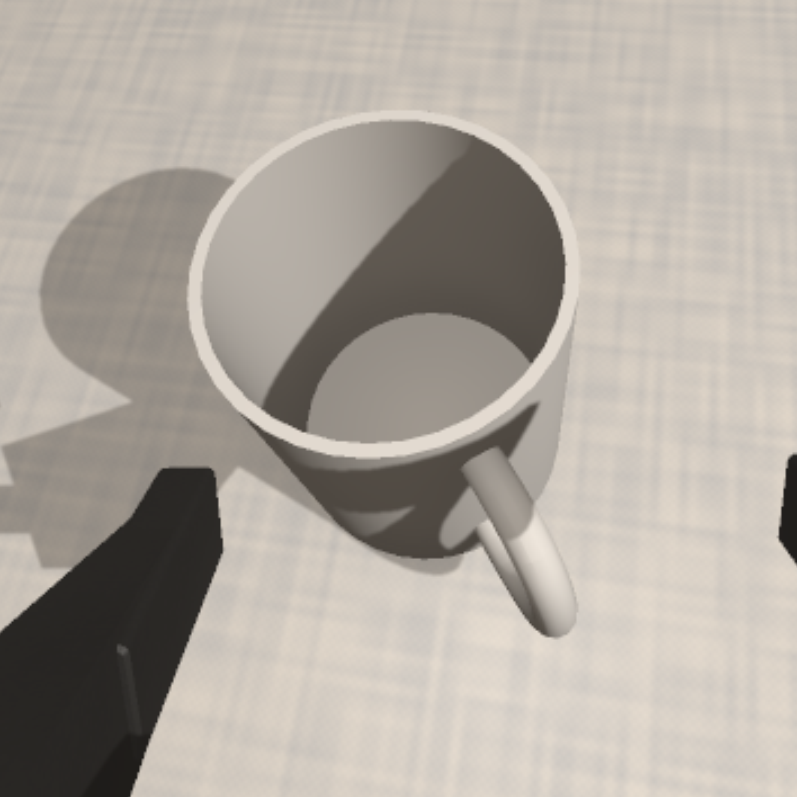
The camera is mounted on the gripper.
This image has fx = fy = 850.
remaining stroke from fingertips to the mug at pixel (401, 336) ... 16.1 centimeters
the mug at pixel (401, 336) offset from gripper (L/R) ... Left by 1.9 centimeters
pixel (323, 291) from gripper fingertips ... 13.8 centimeters
